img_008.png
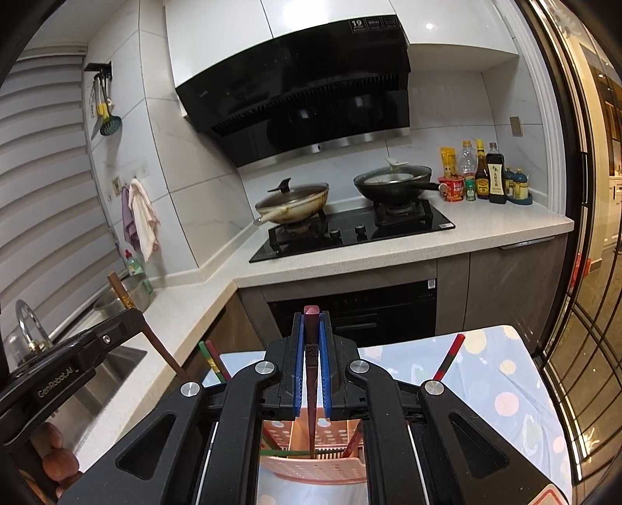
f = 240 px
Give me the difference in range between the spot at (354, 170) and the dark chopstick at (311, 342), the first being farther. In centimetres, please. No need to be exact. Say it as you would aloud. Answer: One hundred two centimetres.
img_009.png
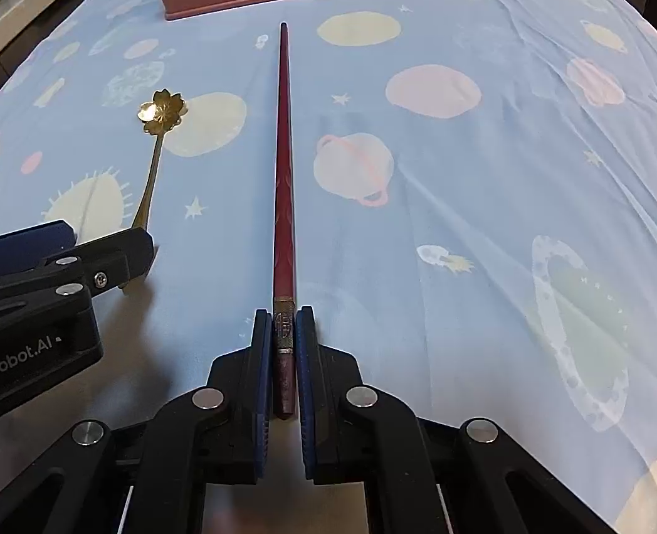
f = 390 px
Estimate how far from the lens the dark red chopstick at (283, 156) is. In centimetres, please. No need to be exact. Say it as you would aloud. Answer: Sixteen centimetres.
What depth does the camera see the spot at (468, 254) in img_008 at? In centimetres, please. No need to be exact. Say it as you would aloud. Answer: Sixty-four centimetres.
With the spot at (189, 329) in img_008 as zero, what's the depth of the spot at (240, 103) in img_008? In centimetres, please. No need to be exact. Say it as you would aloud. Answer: Nineteen centimetres.
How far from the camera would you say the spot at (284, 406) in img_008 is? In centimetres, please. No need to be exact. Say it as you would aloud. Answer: Six centimetres.
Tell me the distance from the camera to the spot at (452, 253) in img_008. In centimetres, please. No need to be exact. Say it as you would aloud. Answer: Sixty-four centimetres.
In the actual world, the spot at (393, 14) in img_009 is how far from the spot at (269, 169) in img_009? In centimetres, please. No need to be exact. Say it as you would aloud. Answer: Sixteen centimetres.
